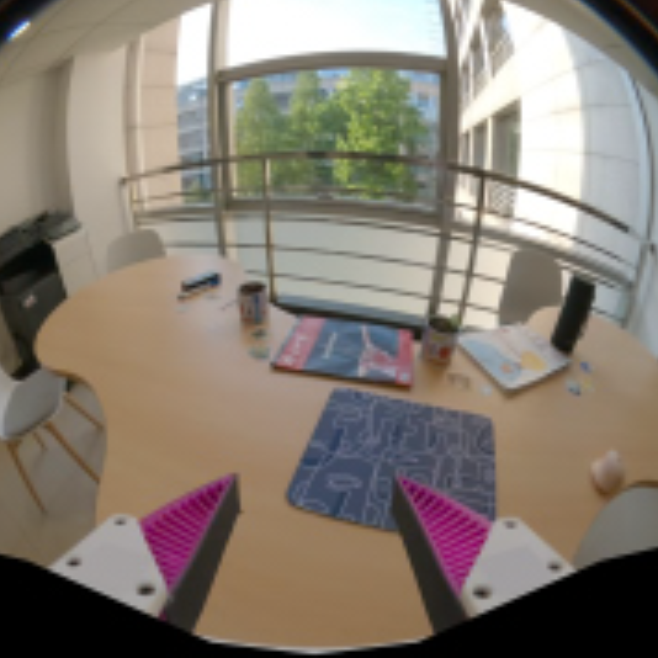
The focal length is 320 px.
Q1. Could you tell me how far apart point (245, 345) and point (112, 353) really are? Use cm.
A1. 36.3

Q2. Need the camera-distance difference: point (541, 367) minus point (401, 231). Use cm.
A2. -126.4

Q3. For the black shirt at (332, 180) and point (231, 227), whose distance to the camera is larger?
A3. not in frame

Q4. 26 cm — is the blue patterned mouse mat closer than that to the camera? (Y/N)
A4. N

